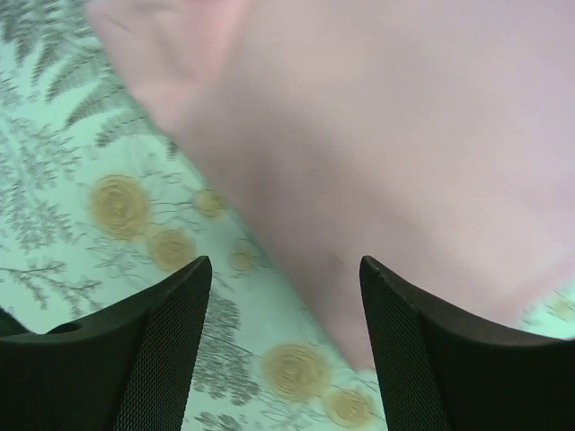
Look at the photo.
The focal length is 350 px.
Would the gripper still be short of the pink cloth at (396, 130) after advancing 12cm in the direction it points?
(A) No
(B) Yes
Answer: A
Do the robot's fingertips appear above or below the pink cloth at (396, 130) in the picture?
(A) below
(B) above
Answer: A
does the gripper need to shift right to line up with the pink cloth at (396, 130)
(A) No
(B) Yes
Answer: B
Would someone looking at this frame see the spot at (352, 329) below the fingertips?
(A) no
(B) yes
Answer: B
